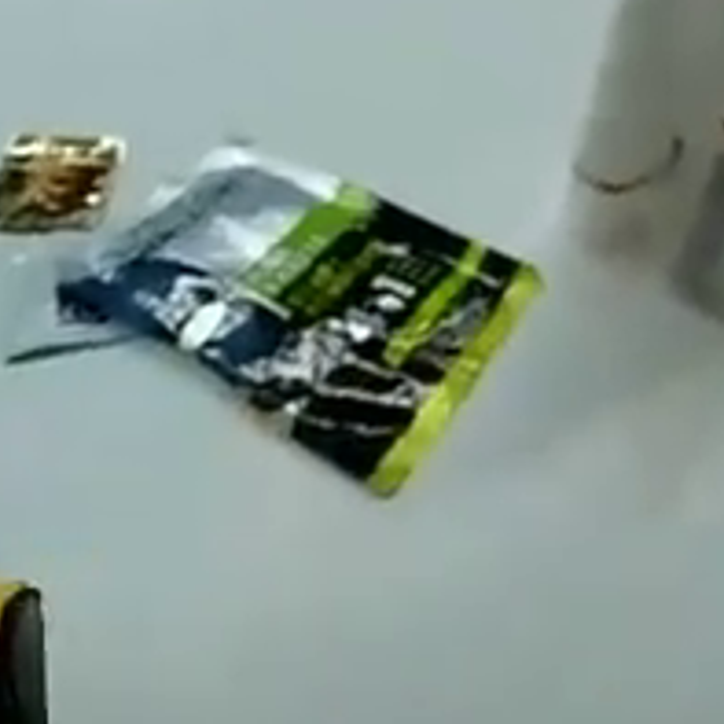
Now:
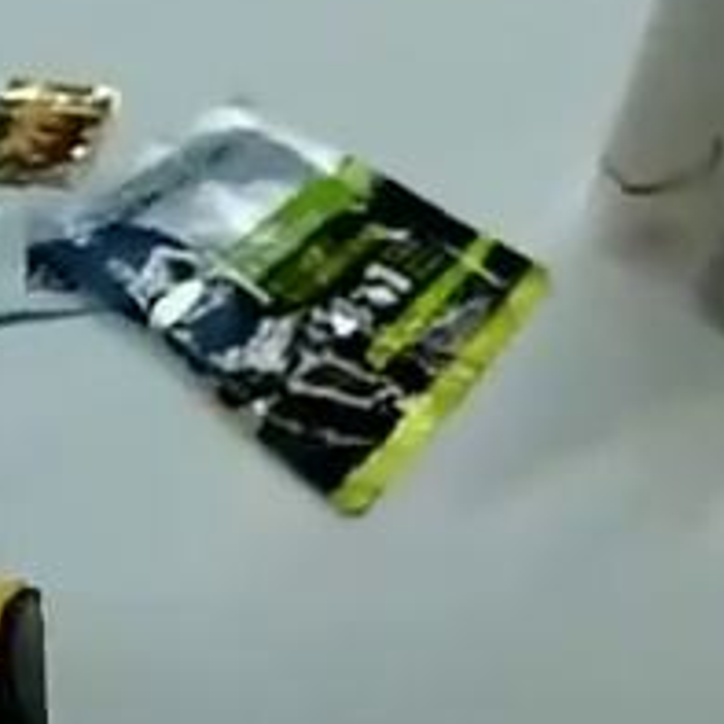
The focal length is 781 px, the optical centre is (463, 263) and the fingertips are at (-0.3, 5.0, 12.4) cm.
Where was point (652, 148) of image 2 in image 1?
[621, 152]
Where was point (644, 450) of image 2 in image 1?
[638, 425]
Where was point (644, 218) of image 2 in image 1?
[620, 215]
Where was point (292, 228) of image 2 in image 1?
[300, 251]
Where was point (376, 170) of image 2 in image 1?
[372, 193]
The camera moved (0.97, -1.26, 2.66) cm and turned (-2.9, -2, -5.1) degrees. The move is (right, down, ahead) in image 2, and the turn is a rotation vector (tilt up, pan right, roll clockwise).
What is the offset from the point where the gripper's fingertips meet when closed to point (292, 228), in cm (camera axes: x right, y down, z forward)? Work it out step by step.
In image 1: (300, 251)
Lens distortion: small
Without the rotation = (300, 251) rotated by (2.9, 2, 5.1) degrees = (331, 198)
Parallax in x = 331 - 292 = 39 px
Pixels from centre = 331 - 463 = -132 px
Depth = (focal length * move right - pixels from centre * move ahead) / parallax = (781 * 0.97 - (-132) * 2.66) / 39 = (757.57 - (-351.12)) / 39 = 1108.69 / 39 = 28.4 cm
Right of the camera = (x - centre x) * depth / focal length = (292 - 463) * 28.4 / 781 = -6.2 cm
Down from the camera = (y - centre y) * depth / focal length = (228 - 263) * 28.4 / 781 = -1.3 cm
From the fingertips = (right, down, depth) - fingertips = (-6.2, -1.3, 28.4) - (-0.3, 5.0, 12.4) = (-5.9, -6.3, 16.0) cm
If I closed now, would that point be between the fingertips? no
